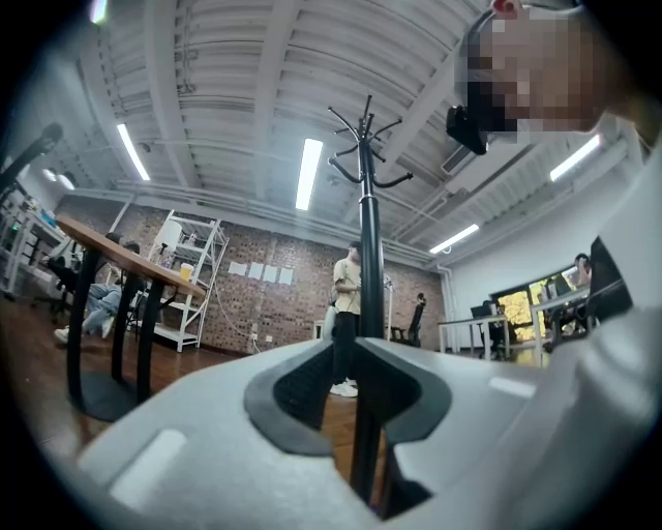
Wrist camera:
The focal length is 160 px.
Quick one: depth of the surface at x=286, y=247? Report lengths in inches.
109
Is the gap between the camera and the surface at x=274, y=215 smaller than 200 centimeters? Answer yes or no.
no
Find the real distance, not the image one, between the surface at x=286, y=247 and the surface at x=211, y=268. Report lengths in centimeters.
134
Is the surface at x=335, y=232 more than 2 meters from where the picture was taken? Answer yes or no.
yes
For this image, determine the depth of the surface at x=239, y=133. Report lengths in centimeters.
157
